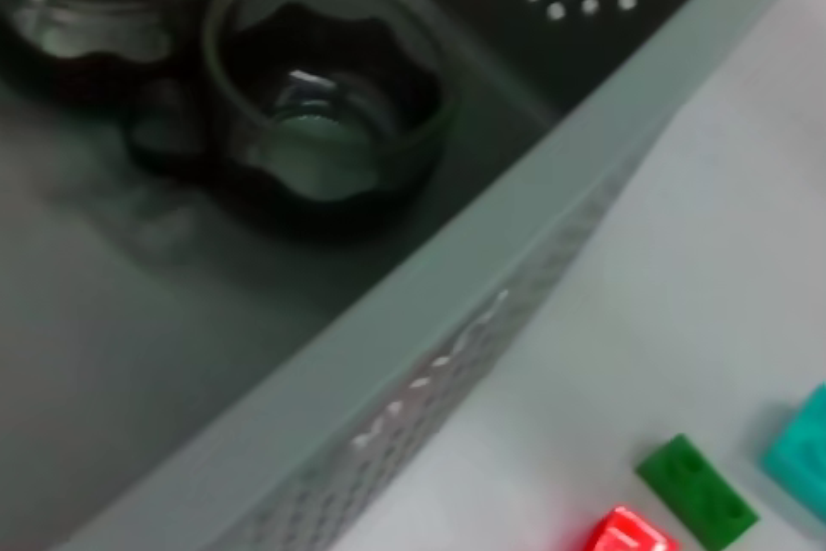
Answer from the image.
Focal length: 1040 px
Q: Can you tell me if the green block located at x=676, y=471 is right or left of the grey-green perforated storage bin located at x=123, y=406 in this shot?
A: Right
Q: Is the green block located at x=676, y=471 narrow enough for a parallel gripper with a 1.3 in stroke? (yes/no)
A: Yes
